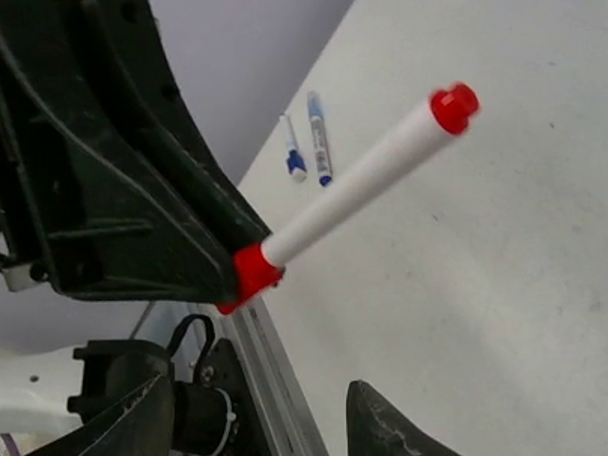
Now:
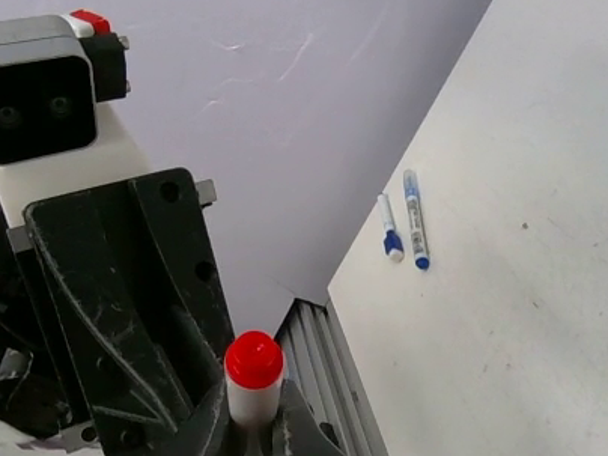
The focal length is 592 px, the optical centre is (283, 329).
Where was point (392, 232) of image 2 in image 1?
[294, 152]
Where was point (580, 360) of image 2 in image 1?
[475, 265]
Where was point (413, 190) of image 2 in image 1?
[316, 110]
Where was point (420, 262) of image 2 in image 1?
[324, 180]
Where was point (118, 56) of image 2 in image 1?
moved
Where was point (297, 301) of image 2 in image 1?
hidden
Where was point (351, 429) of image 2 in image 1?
[251, 343]
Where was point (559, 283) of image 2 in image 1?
[457, 197]
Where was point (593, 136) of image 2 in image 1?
[493, 62]
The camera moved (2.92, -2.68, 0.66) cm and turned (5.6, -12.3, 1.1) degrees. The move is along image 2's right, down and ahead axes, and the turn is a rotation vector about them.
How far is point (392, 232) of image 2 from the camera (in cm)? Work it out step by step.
Match in image 1: (294, 152)
Lens distortion: small
Without the rotation = (294, 152) rotated by (-5.6, 12.3, -1.1) degrees = (419, 208)
Shift in x = 419 - 392 = 27 px
Pixels from centre = 419 - 283 = 136 px
Depth = (focal length * move right - pixels from centre * move ahead) / shift = (592 * 2.92 - 136 * 0.66) / 27 = (1728.64 - 89.76) / 27 = 1638.88 / 27 = 60.7 cm
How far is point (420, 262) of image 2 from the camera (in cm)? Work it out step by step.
Match in image 1: (324, 180)
Lens distortion: small
Without the rotation = (324, 180) rotated by (-5.6, 12.3, -1.1) degrees = (451, 234)
Shift in x = 451 - 420 = 31 px
Pixels from centre = 451 - 283 = 168 px
Depth = (focal length * move right - pixels from centre * move ahead) / shift = (592 * 2.92 - 168 * 0.66) / 31 = (1728.64 - 110.88) / 31 = 1617.76 / 31 = 52.2 cm
